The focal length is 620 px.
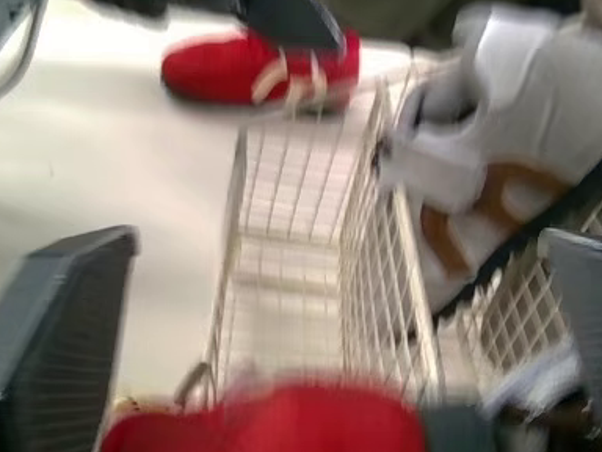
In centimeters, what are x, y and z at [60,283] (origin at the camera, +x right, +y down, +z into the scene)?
(-2.9, 0.7, 7.4)

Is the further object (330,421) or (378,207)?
(378,207)

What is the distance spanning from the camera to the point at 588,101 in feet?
0.66

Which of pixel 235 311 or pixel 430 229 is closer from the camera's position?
pixel 430 229

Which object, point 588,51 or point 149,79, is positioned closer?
point 588,51

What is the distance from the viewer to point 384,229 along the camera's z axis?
9.74 inches

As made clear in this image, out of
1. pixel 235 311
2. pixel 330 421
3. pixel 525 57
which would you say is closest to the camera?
pixel 330 421

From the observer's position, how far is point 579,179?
0.22 meters

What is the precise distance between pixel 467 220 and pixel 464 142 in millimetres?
38

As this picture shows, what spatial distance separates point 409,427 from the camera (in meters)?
0.08

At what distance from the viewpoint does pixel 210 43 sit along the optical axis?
1.628ft

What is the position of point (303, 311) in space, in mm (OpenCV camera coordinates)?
(1, 48, 343)

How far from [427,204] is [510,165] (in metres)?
0.03

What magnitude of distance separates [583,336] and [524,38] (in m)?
0.14

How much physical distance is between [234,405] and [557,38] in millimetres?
168

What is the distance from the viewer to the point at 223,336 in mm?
321

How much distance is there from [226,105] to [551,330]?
12.72 inches

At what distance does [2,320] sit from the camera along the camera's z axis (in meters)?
0.07

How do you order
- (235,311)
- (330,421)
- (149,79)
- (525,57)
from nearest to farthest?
(330,421) < (525,57) < (235,311) < (149,79)

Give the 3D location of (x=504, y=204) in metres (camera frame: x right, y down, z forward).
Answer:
(0.077, -0.008, 0.231)

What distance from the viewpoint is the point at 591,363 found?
0.09m

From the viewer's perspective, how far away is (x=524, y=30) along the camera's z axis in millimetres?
198

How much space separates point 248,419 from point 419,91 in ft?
0.62
